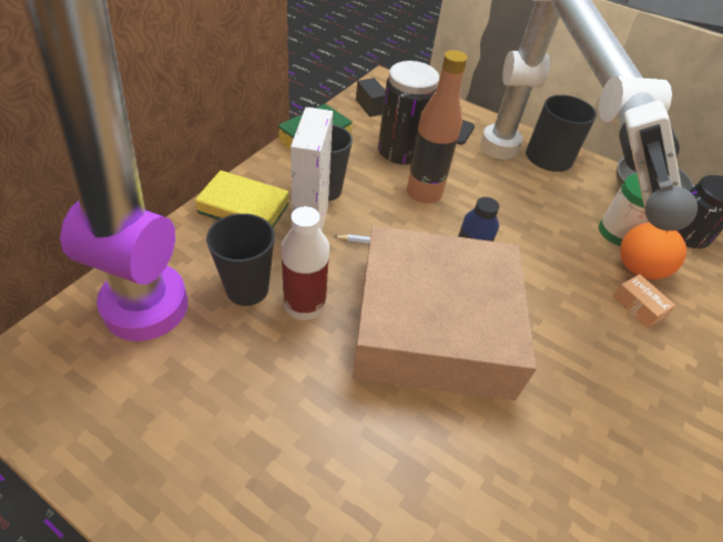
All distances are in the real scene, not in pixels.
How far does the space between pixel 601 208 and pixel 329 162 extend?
45.9 centimetres

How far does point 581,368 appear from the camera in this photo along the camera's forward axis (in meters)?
0.648

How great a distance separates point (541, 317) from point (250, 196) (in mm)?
442

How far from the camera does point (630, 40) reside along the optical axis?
1070 mm

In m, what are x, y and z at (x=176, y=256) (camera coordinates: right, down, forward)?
(-0.252, -0.020, 0.707)

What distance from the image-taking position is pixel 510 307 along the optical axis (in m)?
0.604

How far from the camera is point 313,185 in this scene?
0.648 m

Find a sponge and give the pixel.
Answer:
(241, 198)

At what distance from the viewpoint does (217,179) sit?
774 mm

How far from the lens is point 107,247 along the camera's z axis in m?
0.514

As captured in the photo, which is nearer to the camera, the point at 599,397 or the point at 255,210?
the point at 599,397

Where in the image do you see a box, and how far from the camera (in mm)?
(445, 315), 589 mm

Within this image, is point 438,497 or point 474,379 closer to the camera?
point 438,497

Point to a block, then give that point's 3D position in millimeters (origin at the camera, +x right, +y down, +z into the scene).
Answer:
(370, 96), at (17, -317, 933)

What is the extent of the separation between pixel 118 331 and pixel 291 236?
0.235 meters

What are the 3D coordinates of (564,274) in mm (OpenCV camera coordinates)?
(293, 4, 748)

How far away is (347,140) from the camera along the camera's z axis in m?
0.760

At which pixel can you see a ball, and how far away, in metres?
[671,208], 0.440 metres

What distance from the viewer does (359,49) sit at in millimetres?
2698

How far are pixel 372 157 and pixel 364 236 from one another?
19.9 cm
